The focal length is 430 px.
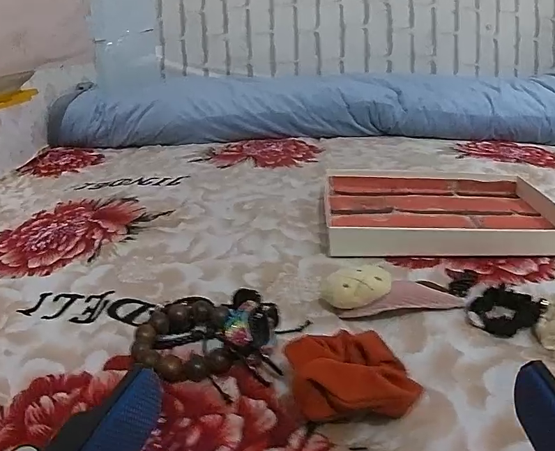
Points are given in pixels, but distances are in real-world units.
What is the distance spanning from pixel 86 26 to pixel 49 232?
107.2cm

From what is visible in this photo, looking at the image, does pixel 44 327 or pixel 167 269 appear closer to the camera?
pixel 44 327

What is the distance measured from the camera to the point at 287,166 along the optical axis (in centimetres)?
85.9

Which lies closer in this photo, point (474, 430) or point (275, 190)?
point (474, 430)

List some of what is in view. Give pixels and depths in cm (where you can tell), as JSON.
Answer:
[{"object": "rolled blue duvet", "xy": [371, 110], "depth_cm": 105.0}, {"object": "black scrunchie", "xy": [503, 310], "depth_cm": 35.0}, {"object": "brown bead bracelet", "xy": [179, 340]}, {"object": "orange scrunchie", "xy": [350, 375], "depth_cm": 22.9}]

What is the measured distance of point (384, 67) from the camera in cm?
140.8

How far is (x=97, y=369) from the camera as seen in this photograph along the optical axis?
309 millimetres

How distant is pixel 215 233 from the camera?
0.557m

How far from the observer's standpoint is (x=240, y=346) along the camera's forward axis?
29.6 centimetres

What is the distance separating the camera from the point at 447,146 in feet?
3.249

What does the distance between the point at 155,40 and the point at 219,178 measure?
942mm

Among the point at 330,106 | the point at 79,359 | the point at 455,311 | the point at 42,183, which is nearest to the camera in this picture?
the point at 79,359

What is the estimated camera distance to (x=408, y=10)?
4.315 ft

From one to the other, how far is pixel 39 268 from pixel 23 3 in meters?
0.939

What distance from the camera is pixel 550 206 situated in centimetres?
53.4

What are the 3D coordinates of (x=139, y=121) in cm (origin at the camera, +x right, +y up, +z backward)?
(-38.0, 28.3, -111.6)

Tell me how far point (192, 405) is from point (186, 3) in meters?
1.471

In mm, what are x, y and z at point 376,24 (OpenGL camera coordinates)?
(321, 701, -1349)
